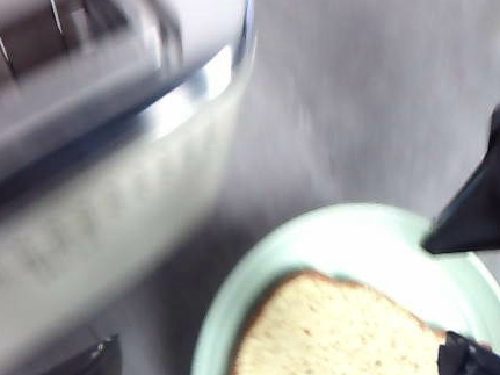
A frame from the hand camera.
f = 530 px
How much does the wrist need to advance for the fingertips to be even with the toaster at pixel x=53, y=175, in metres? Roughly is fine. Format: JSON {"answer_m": 0.08}
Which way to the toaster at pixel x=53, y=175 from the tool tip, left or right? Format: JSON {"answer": "left"}
